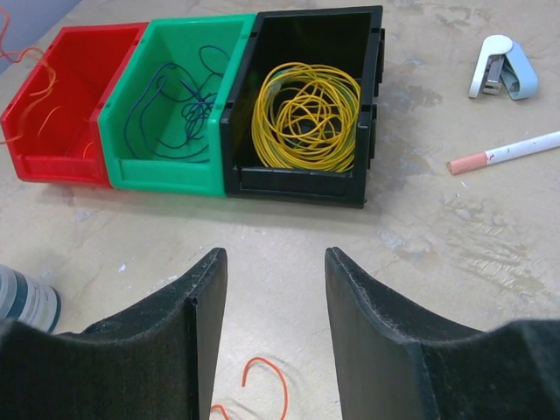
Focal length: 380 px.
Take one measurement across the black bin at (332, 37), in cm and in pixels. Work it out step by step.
Physical size ≈ 12.2 cm
Edge pixels: (229, 94), (376, 107)
Size in the image = sqrt((376 - 229)^2 + (107 - 94)^2) = 148 px
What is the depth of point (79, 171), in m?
0.377
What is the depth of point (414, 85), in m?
0.390
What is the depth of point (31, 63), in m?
0.565
